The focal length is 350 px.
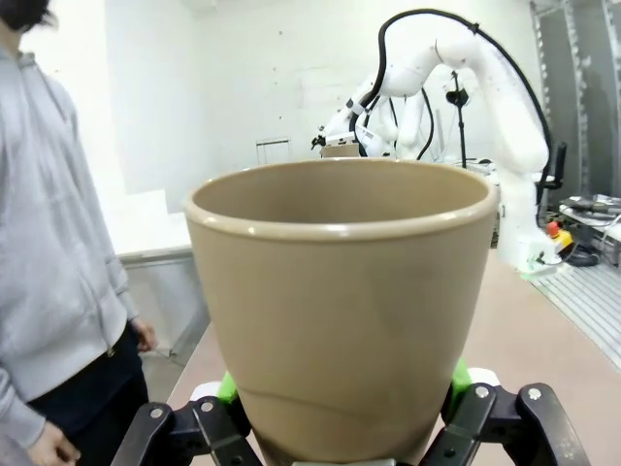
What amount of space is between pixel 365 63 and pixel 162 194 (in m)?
2.700

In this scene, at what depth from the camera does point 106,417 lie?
49.0cm

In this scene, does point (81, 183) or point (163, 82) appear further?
point (163, 82)

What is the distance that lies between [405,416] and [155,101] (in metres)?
2.584

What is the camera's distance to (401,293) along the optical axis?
0.061 metres

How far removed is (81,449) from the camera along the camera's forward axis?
0.426m

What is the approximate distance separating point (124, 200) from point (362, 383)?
158.1 centimetres

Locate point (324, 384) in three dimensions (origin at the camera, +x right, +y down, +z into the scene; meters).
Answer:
(0.003, 0.031, 0.071)

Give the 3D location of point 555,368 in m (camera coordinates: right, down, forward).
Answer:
(0.313, 0.165, 0.354)

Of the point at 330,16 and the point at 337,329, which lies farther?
the point at 330,16

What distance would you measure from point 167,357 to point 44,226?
1.881 meters

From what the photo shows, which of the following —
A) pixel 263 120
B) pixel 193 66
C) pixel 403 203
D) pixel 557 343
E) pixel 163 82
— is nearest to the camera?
pixel 403 203

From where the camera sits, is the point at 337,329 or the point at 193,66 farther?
the point at 193,66

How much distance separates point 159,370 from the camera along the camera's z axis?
6.263 feet

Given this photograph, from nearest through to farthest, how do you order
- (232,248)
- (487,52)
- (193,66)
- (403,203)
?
(232,248)
(403,203)
(487,52)
(193,66)

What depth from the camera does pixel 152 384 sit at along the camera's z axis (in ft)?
5.821

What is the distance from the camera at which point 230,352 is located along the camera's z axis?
0.263 ft

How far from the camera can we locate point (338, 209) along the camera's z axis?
125mm

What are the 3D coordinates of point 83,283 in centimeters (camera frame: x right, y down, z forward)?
(-34.8, 6.7, 45.9)

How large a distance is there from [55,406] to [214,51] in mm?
3589

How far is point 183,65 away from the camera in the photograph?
268.2 cm

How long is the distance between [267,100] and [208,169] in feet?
3.078

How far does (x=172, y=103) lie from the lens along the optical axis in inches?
96.28
